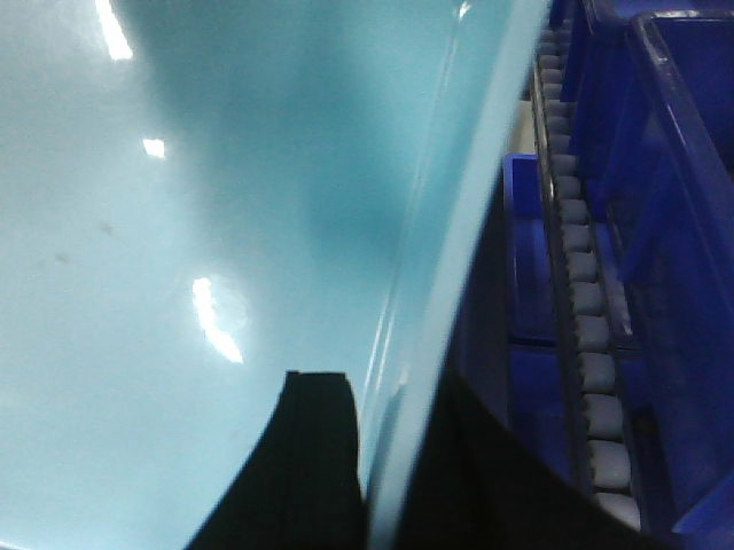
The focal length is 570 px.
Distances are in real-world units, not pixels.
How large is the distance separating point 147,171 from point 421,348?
14.1 cm

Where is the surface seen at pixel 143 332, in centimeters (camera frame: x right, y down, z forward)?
(-7.6, 2.6, 19.4)

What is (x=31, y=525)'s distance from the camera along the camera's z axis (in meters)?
0.183

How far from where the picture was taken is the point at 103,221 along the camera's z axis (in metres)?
0.199

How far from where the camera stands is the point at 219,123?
202 millimetres

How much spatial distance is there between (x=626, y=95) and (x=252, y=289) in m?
0.367

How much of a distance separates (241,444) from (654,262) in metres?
0.310

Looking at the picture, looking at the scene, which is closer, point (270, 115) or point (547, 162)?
point (270, 115)

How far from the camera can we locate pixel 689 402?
0.326 meters

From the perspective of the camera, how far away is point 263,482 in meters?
0.078

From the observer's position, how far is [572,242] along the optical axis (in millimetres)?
534

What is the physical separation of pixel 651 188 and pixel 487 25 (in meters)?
0.275

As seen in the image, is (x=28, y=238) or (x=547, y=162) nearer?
(x=28, y=238)

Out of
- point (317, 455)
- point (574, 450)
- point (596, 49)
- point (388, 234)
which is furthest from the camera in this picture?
point (596, 49)

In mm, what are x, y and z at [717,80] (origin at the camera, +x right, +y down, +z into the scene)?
(270, -136, 441)

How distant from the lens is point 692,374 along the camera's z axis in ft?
1.057

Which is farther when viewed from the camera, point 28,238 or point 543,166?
point 543,166

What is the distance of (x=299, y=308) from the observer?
191 millimetres

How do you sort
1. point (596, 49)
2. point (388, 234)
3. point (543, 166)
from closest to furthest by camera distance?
1. point (388, 234)
2. point (596, 49)
3. point (543, 166)

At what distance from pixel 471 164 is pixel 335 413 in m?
0.053

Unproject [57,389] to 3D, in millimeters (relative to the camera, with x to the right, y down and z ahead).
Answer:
(-105, 45, 194)

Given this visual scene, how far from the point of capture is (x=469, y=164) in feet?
0.366

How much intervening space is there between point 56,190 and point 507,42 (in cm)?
16.5
